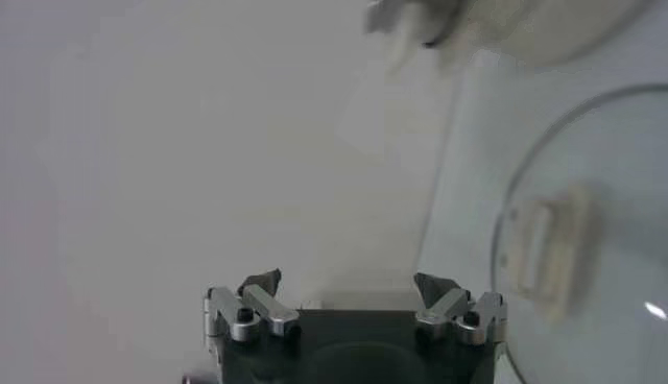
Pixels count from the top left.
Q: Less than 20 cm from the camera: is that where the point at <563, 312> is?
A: no
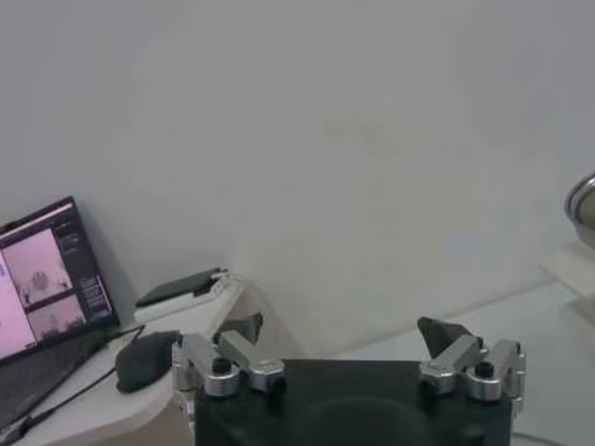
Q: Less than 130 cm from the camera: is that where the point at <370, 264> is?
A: yes
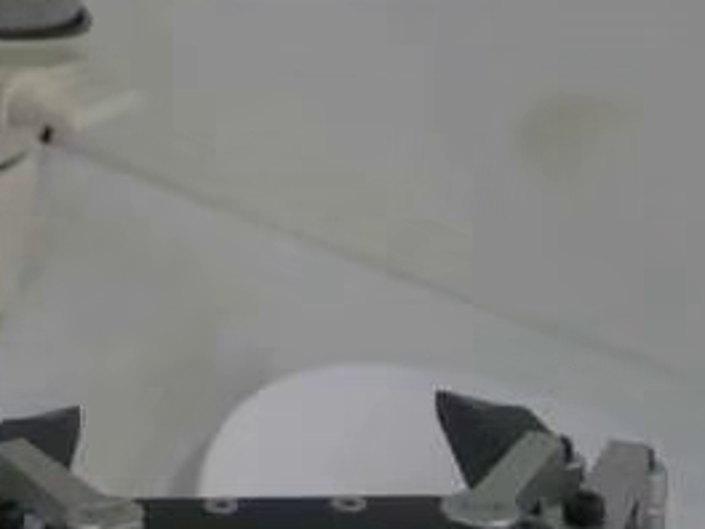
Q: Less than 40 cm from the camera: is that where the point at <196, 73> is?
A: no
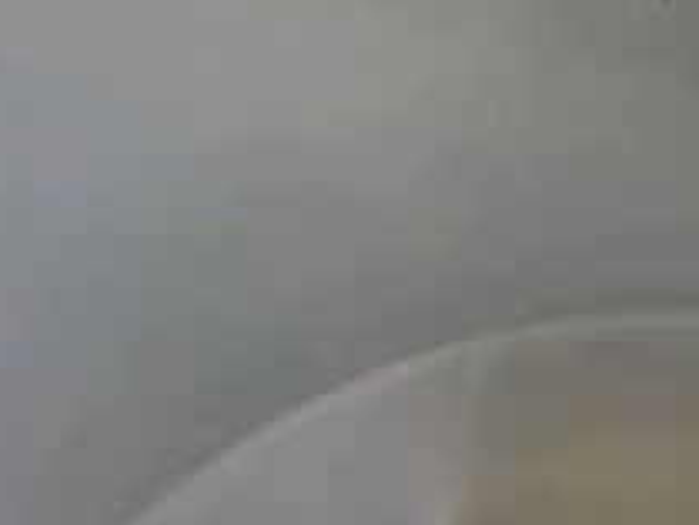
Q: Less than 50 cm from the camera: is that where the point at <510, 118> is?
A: yes
